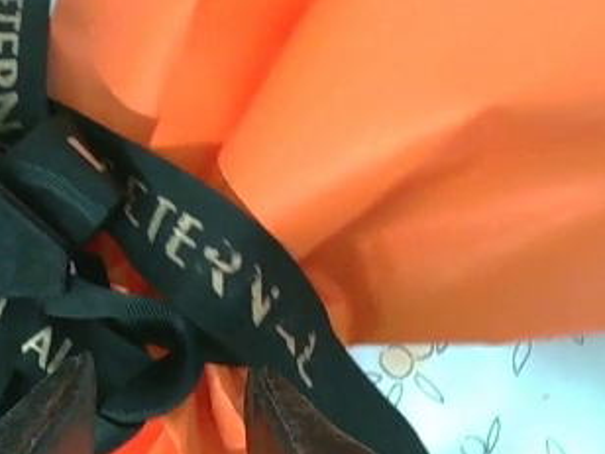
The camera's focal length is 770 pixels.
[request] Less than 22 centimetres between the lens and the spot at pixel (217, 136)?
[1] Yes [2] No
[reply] 1
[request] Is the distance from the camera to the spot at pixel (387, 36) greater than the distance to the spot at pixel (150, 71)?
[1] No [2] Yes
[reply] 1
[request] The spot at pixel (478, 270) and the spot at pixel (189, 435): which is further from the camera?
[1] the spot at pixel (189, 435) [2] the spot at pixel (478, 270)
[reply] 1
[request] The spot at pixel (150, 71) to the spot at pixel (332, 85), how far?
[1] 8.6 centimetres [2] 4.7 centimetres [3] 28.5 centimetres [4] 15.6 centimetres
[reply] 2
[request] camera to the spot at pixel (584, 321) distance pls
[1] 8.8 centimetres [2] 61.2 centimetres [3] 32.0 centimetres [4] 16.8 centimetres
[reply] 4
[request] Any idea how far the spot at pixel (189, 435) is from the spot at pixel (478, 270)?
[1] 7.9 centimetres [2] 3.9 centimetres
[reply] 1
